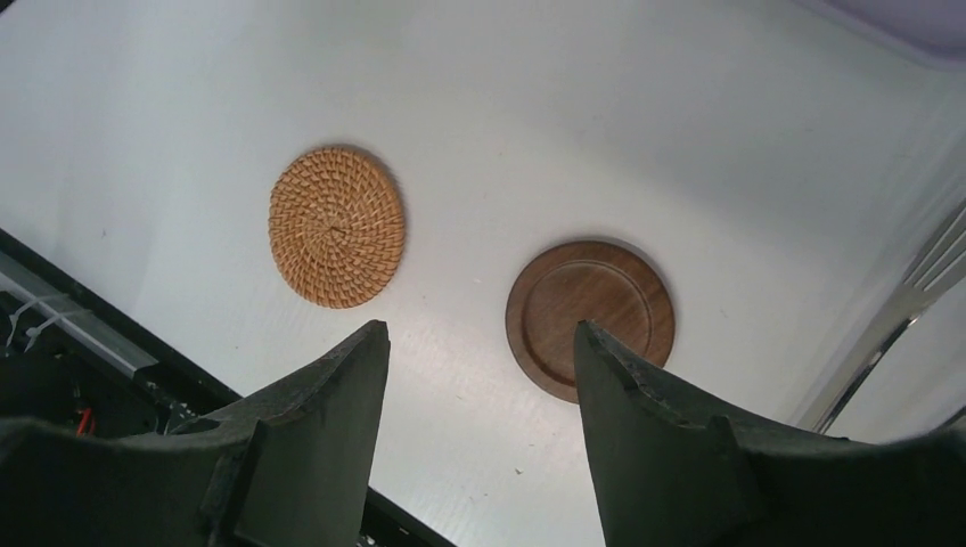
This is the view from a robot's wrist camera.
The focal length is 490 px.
(1) Using clock directions with 12 straight ahead, is the lilac tray near column 921, row 25 nearer 9 o'clock or 3 o'clock for someone in front of the camera facing it?
Solution: 9 o'clock
(2) If the woven light-brown coaster near column 336, row 222 were slid straight up to the top edge of the photo, would it still be in the right half?
Solution: no
